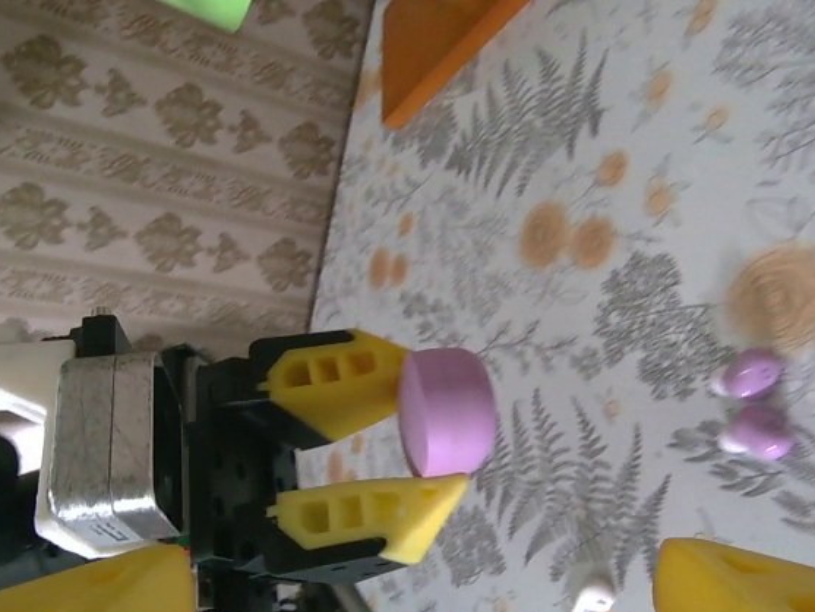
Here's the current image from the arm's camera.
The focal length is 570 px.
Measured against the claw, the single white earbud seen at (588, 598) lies right.
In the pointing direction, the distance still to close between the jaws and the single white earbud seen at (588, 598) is 5.1 inches.
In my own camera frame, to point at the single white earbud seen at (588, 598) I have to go down.
